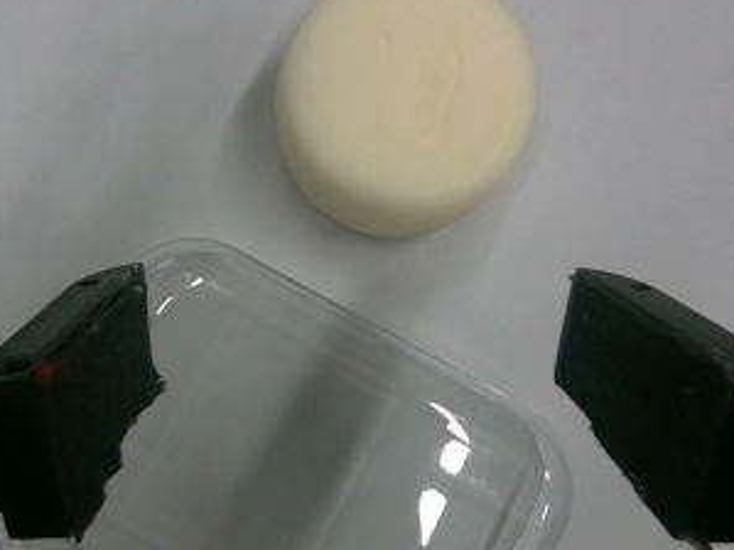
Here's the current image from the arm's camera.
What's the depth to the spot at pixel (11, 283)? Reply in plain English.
Estimated at 14.7 cm.
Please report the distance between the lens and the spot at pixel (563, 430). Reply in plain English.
16.3 cm or so.
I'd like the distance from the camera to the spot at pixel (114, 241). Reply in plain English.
The spot at pixel (114, 241) sits about 15.2 cm away.
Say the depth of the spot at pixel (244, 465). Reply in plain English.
Estimated at 15.0 cm.
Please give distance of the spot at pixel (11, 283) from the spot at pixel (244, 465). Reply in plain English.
I get 8.8 cm.
